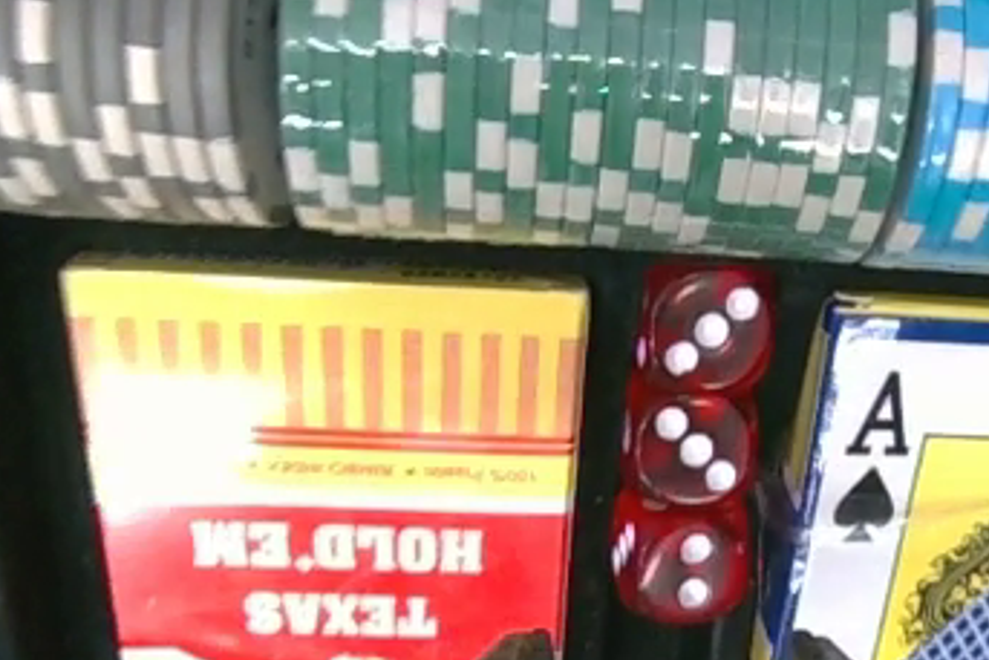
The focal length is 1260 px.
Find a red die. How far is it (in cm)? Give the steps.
Location: (676, 546)
Edge pixels: (612, 551), (751, 572)
Span in the image = √((751 − 612)² + (572 − 551)²) = 141 px
True span ≈ 2.1 cm
Depth = focal length × true span ÷ span in the image = 1260 × 2.1 ÷ 141 = 18.8 cm
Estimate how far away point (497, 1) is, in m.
0.13
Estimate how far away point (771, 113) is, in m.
0.13
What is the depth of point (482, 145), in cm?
13.2
